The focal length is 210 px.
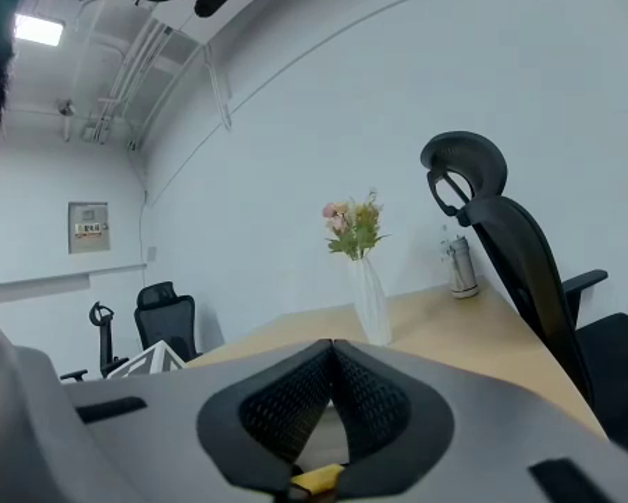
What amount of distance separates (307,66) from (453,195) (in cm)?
103.8

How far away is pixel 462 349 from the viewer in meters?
0.311

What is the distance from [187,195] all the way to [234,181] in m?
0.663

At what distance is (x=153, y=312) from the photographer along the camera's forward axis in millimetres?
1399

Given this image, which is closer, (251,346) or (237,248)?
(251,346)

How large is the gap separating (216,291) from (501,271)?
5.491 feet

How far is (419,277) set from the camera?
2.543 ft

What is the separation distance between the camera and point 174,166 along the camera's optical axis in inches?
68.64

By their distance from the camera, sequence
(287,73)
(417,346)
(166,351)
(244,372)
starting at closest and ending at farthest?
(244,372)
(166,351)
(417,346)
(287,73)

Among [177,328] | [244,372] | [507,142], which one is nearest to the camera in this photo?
[244,372]

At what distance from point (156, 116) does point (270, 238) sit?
226.7 centimetres

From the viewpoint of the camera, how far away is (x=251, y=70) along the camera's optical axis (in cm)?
115.4

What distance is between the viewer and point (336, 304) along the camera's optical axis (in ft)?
3.254

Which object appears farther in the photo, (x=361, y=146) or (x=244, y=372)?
(x=361, y=146)

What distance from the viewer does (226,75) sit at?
130.8 cm

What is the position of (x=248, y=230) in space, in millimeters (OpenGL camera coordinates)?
(-398, 124, -1255)

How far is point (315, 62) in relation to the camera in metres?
0.897

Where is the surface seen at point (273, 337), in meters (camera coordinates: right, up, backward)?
(-0.160, -0.335, -0.790)

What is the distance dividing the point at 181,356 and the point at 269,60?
2058 millimetres

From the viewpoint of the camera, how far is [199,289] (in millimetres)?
1659

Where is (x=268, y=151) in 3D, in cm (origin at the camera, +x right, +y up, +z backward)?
(-27.0, 56.6, -111.4)

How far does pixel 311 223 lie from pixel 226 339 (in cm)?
118.8

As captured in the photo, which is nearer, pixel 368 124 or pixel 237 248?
pixel 368 124
